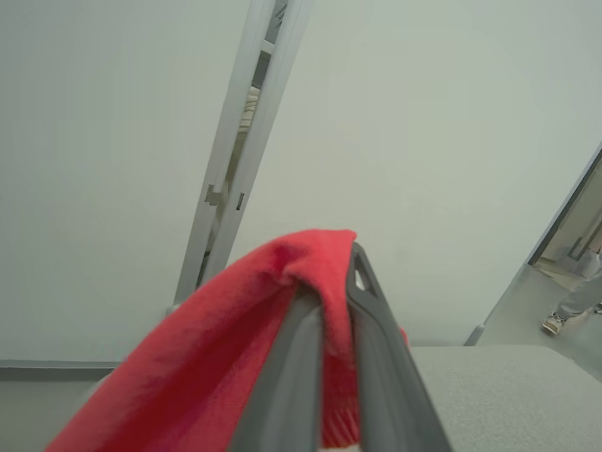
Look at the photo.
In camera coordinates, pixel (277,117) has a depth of 58.5 centimeters.
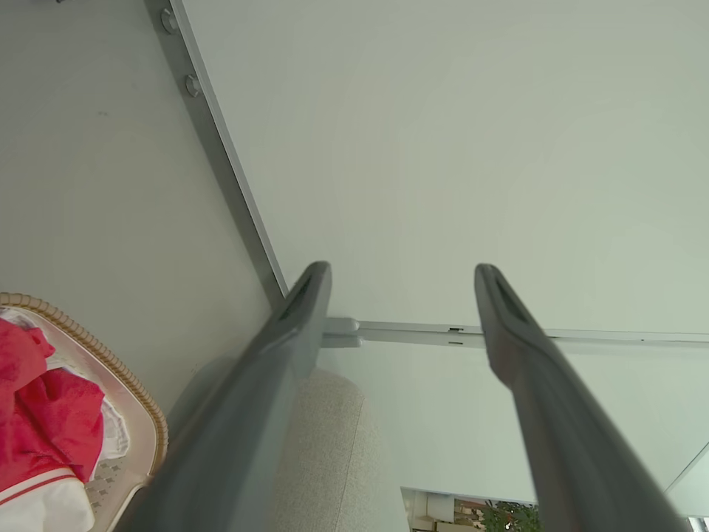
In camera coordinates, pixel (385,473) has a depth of 66.3 centimeters.
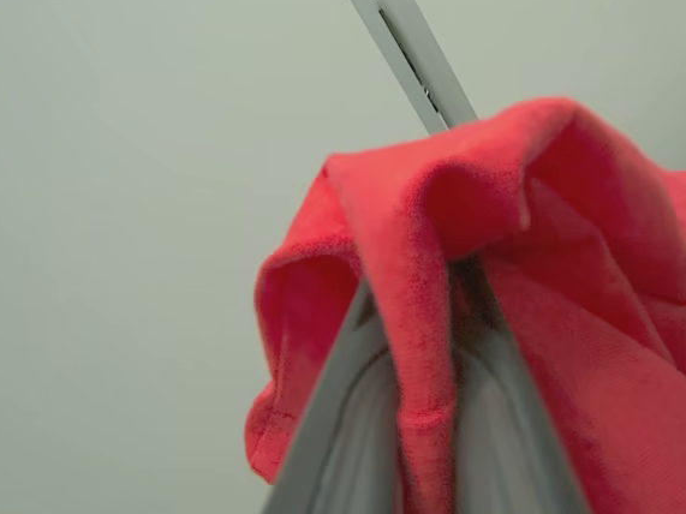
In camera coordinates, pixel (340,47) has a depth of 67.0 centimeters.
